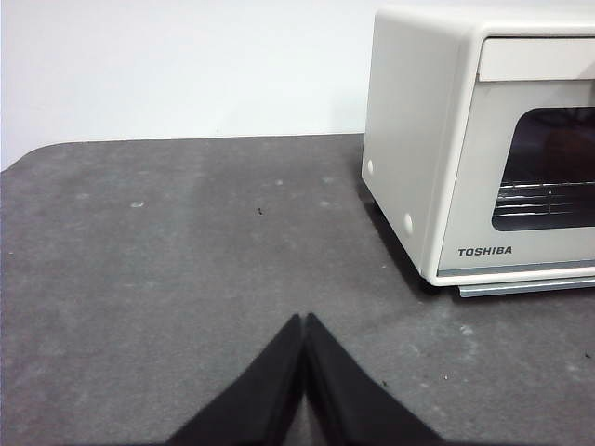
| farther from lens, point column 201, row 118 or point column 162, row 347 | point column 201, row 118 |
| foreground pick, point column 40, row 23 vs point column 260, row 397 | point column 260, row 397 |
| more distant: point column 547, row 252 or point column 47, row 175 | point column 47, row 175 |
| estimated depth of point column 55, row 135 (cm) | 71.5 |
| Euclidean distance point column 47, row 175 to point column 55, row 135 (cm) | 16.3 |
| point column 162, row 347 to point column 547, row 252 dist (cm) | 29.5 |
